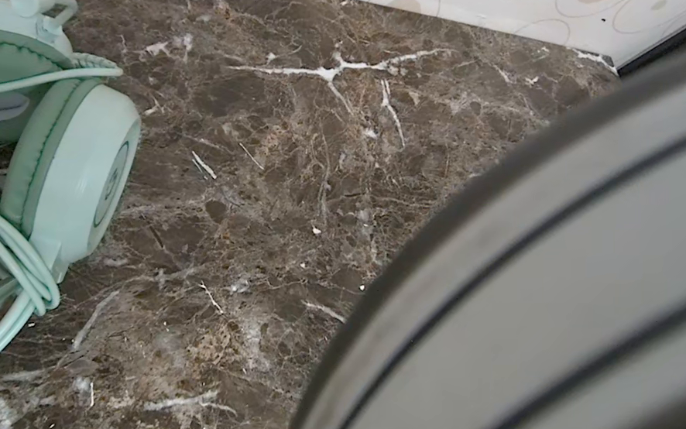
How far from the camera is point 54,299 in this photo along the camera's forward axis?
26.6 cm

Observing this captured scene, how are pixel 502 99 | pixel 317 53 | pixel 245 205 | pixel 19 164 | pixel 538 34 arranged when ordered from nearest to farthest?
1. pixel 19 164
2. pixel 245 205
3. pixel 317 53
4. pixel 502 99
5. pixel 538 34

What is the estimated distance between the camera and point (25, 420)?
0.939 feet

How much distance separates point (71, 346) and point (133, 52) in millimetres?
210

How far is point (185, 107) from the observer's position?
398mm

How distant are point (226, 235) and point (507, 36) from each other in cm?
46.2

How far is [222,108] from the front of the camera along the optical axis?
0.414 m

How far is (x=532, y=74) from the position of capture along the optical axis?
26.18 inches

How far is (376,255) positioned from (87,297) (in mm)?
232

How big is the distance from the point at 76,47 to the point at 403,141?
0.301 m

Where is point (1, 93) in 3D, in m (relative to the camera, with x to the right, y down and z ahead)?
(-0.181, -0.060, 0.252)

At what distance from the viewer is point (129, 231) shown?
34.6cm

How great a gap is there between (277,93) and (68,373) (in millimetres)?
262

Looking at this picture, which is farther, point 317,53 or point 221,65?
point 317,53

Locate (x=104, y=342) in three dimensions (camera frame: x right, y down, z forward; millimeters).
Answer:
(-151, 75, 319)

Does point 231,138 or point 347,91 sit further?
point 347,91

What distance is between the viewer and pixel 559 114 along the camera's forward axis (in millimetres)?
665

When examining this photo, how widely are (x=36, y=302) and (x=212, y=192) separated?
156mm

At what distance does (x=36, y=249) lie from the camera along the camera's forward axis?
0.832ft

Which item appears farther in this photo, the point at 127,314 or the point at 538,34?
the point at 538,34

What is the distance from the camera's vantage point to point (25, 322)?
27.5 cm

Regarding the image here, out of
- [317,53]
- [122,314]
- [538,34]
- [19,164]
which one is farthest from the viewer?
[538,34]

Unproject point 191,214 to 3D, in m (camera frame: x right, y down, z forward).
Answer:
(-0.113, -0.001, 0.374)
